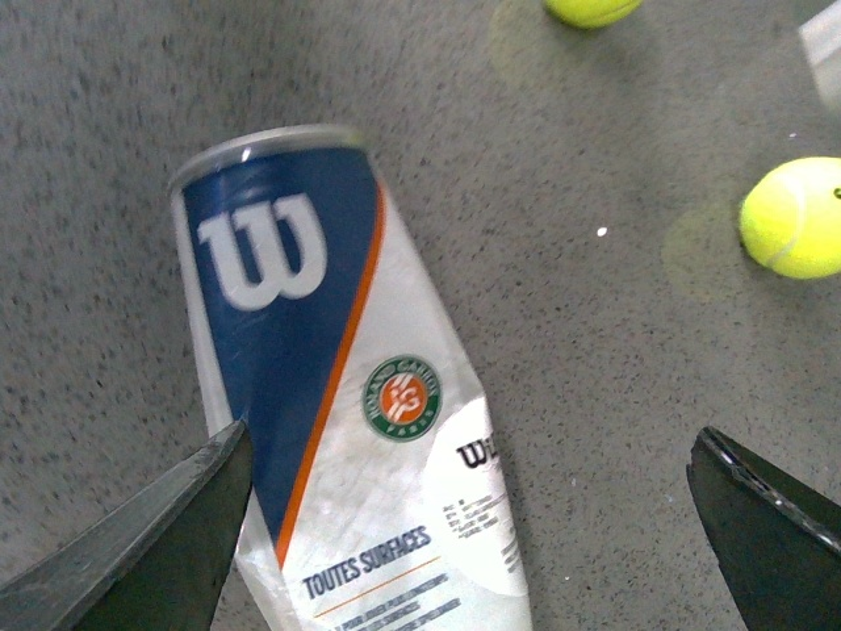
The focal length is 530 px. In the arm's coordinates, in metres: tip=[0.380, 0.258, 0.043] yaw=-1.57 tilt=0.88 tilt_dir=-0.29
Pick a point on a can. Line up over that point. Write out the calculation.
Can: at (377, 526)
Going straight down, the gripper lands at: (376, 455)
Offset right in the image ≈ 0.001 m
Offset up in the image ≈ -0.020 m
Image right, in the arm's axes = (cos(yaw), sin(yaw)) = (cos(-1.57), sin(-1.57)) = (0.001, -1.000)
Image up, in the arm's axes = (-sin(yaw), cos(yaw)) = (1.000, 0.001)
Move = offset right × image right + offset up × image up = 0.001 × (0.001, -1.000) + (-0.020) × (1.000, 0.001) = (-0.020, -0.001) m
Goal = tip + move = (0.380, 0.258) + (-0.020, -0.001) = (0.360, 0.257) m
Distance to move = √((-0.020)² + (-0.001)²) = 0.02002 m
Lined up already (within 0.02 m)? 0.02002 ≥ 0.02, so no
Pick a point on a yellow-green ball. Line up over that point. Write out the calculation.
Yellow-green ball: at (790, 220)
Going straight down, the gripper lands at: (376, 455)
Offset right in the image ≈ 0.233 m
Offset up in the image ≈ 0.133 m
Image right, in the arm's axes = (cos(yaw), sin(yaw)) = (cos(-1.57), sin(-1.57)) = (0.001, -1.000)
Image up, in the arm's axes = (-sin(yaw), cos(yaw)) = (1.000, 0.001)
Move = offset right × image right + offset up × image up = 0.233 × (0.001, -1.000) + 0.133 × (1.000, 0.001) = (0.133, -0.233) m
Goal = tip + move = (0.380, 0.258) + (0.133, -0.233) = (0.513, 0.025) m
Distance to move = √(0.133² + (-0.233)²) = 0.268 m
Lined up already (within 0.02 m)? 0.268 ≥ 0.02, so no
